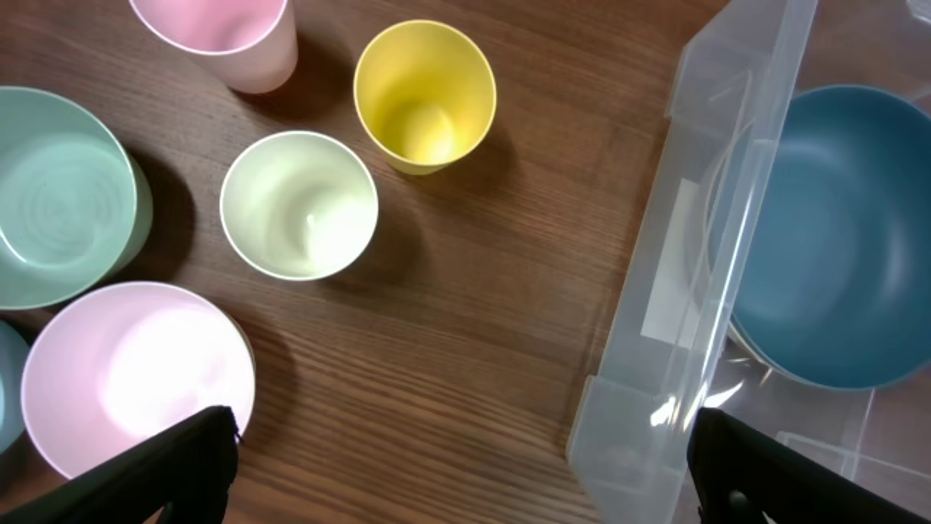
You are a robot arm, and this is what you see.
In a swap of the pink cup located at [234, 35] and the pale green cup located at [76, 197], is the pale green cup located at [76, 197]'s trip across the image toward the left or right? Right
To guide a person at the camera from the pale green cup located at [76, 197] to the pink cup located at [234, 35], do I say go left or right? Right
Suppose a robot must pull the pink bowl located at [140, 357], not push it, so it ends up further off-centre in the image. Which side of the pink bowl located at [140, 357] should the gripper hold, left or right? Left
